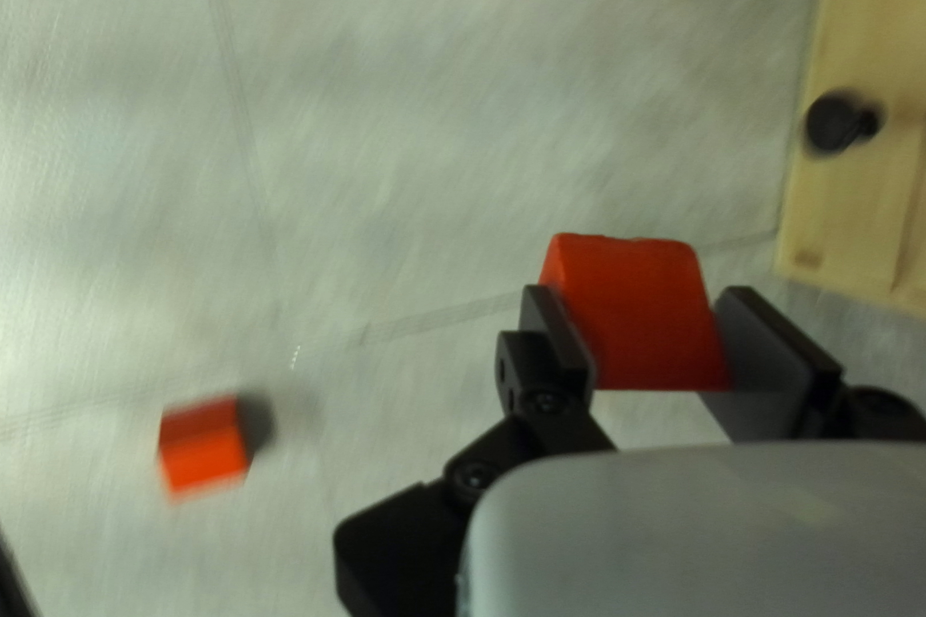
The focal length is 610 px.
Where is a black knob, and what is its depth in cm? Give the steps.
Location: (841, 122)
Edges: (827, 92), (851, 145)
Size in pixels = √((851 − 827)² + (145 − 92)²) = 58 px
True size ≈ 2.9 cm
Depth = focal length × true size / size in pixels = 610 × 2.9 / 58 = 30.5 cm
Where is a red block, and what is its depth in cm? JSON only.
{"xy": [633, 291], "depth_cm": 15.4}
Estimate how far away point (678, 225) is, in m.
0.355
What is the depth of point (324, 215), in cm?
31.3
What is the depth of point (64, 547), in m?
0.335
